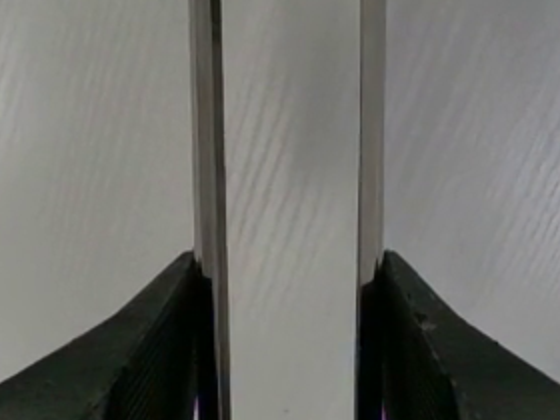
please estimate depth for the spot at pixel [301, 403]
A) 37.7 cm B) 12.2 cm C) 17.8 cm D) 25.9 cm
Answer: D
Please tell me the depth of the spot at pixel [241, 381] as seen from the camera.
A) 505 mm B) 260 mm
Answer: B
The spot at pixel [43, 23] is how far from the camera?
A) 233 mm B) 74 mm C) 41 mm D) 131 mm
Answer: A
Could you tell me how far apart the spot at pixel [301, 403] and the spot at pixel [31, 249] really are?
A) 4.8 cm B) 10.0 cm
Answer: B
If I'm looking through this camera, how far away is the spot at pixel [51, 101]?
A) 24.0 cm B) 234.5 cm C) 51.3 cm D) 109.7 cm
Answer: A
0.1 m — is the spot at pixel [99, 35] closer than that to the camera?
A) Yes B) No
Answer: B
